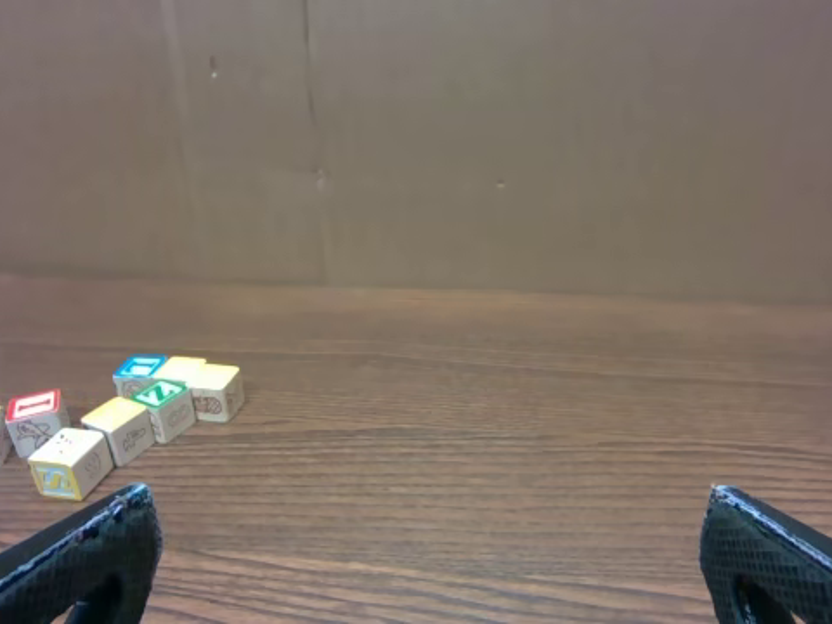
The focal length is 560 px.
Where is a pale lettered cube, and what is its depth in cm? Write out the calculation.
Location: (71, 461)
Edges: (51, 438), (93, 489)
Apparent size = sqrt((93 - 51)**2 + (489 - 438)**2) = 66 px
Real size ~ 4.1 cm
Depth = focal length * real size / apparent size = 560 * 4.1 / 66 = 34.8 cm
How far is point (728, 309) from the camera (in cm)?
59.0
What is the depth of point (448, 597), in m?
0.283
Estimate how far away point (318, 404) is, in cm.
43.3
